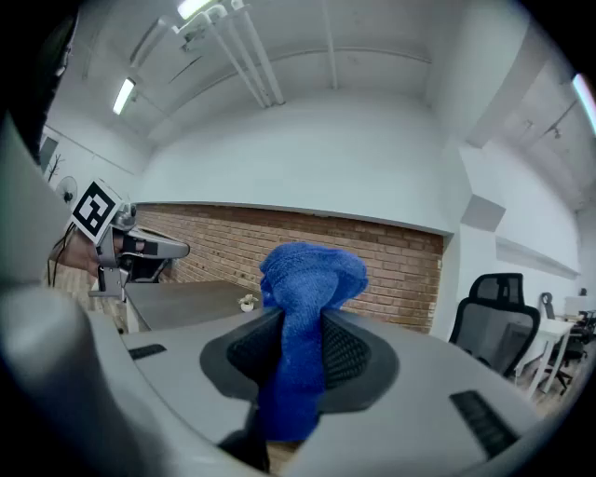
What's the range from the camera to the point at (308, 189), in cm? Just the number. 97.3
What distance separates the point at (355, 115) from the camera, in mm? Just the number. 1008
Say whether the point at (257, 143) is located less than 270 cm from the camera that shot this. yes
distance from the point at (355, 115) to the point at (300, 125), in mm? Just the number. 531
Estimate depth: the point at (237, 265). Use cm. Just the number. 115.3
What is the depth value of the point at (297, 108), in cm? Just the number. 117.0
